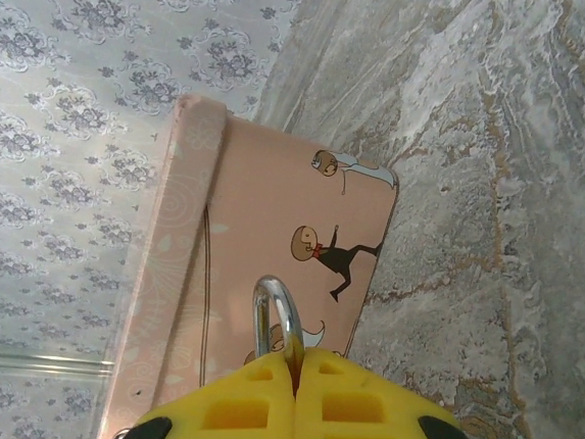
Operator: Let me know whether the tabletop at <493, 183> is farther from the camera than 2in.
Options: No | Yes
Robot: Yes
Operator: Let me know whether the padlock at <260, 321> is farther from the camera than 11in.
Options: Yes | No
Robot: No
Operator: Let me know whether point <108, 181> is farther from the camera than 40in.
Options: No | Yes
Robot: No
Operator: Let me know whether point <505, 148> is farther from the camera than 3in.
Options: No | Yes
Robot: Yes
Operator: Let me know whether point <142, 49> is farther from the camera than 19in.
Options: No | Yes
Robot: No
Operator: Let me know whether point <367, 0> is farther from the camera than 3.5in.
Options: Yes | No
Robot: Yes
